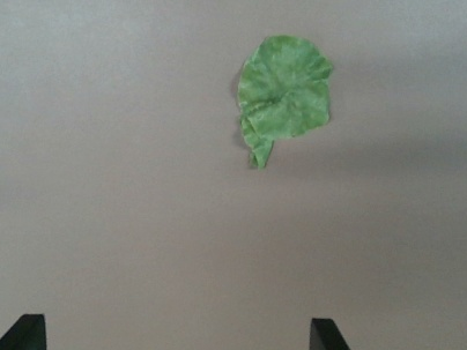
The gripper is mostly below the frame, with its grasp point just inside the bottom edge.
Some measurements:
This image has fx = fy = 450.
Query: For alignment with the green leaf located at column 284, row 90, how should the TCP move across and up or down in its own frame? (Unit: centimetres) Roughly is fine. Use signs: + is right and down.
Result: (10, -12)
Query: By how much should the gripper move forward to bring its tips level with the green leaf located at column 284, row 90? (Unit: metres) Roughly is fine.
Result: 0.34
